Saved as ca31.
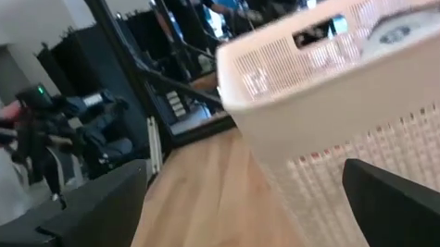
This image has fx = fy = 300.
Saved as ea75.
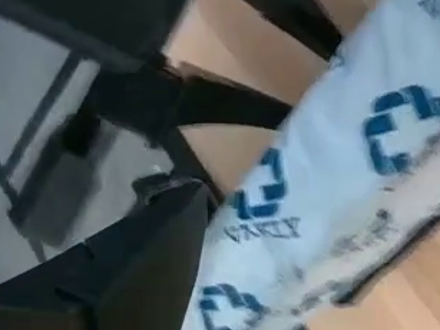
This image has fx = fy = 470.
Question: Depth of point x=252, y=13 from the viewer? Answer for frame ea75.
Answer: I'd say 10.0 inches.

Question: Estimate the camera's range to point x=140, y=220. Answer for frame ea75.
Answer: About 3.5 inches from the camera.

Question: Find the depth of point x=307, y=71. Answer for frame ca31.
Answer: I'd say 15.8 inches.

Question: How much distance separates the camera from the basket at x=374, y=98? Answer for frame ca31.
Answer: Close to 4.3 inches.

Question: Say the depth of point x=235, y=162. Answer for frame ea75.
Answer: Roughly 10.9 inches.

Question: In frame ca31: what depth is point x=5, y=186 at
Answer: The depth is 124.4 inches.

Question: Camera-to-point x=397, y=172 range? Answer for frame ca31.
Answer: Roughly 4.8 inches from the viewpoint.

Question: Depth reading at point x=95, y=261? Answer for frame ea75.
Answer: That's 2.9 inches.

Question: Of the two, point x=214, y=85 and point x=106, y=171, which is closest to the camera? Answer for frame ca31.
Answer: Point x=106, y=171 is closest.

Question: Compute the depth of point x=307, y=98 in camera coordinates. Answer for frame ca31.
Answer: Somewhere near 4.3 inches.

